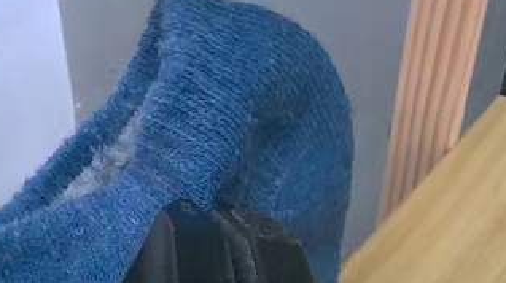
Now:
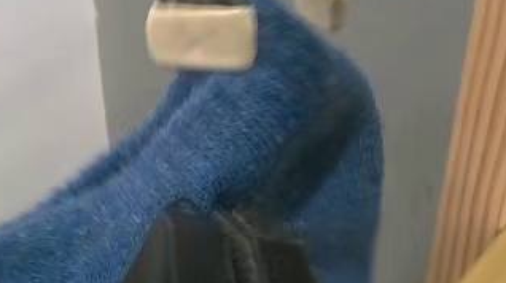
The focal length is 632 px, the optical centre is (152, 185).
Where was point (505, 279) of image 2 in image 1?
[450, 193]
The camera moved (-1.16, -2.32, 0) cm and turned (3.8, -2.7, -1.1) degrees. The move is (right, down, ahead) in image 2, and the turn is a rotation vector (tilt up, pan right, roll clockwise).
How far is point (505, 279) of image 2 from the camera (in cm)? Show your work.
Same point in image 1: (450, 193)
Lens distortion: too large to triangulate
Estimated depth ≈ 38.7 cm
